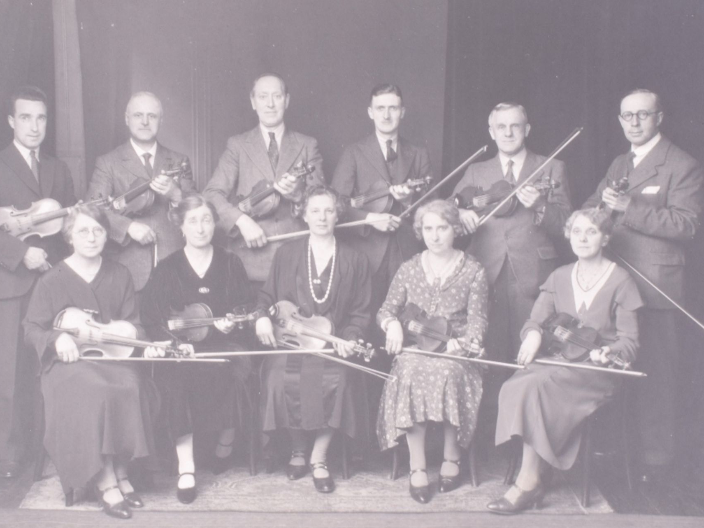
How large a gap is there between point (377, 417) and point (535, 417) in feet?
2.52

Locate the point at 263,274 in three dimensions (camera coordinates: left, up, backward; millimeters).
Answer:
(468, -54, -4297)

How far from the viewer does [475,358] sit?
369cm

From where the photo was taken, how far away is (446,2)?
16.3ft

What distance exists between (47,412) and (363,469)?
4.98ft

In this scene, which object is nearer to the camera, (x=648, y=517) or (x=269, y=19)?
(x=648, y=517)

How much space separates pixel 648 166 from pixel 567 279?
729mm

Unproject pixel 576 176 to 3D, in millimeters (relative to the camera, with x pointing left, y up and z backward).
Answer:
(-1332, 521, -4865)

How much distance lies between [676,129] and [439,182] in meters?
1.33

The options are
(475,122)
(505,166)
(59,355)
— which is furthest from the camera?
(475,122)

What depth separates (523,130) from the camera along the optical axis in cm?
413

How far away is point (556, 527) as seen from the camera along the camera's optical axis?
344 centimetres

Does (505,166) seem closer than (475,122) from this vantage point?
Yes

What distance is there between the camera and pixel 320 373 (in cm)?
383

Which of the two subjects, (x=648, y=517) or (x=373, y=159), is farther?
(x=373, y=159)

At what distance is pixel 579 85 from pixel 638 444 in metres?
2.05

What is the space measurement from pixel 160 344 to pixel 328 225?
1.01 meters

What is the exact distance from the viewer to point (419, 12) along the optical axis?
4981mm

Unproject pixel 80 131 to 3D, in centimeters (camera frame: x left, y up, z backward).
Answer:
(153, 75, -456)

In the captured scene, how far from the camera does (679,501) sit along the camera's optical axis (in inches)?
147

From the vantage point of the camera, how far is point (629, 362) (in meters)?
3.63

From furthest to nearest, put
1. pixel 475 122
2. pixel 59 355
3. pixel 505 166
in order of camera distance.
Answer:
pixel 475 122 → pixel 505 166 → pixel 59 355

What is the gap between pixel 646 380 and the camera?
408 cm
